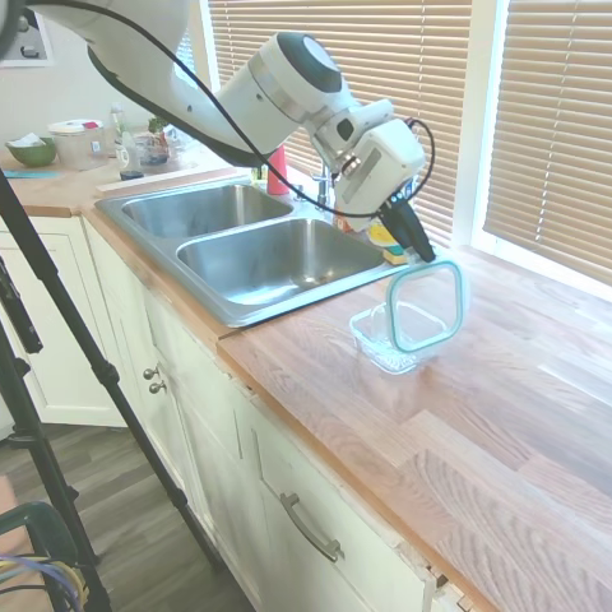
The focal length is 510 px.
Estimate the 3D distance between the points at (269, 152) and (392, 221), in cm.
18.3
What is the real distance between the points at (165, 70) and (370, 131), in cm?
23.5
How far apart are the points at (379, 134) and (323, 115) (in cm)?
9.9
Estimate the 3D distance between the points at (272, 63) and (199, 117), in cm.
10.2
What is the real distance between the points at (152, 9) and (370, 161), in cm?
31.1
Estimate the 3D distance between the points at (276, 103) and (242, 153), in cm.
7.7
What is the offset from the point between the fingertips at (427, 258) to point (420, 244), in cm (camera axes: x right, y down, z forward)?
-1.2, -1.8, -1.3
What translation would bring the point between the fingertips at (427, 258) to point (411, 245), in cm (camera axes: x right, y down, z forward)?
-2.3, -1.7, -0.2
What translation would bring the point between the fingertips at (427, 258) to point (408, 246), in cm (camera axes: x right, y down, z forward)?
-2.6, -1.6, 0.1
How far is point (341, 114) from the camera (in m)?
0.653
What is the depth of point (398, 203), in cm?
66.9
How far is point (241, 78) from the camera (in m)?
0.589
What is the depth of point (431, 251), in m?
0.685
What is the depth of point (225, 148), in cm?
61.3
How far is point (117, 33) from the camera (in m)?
0.401
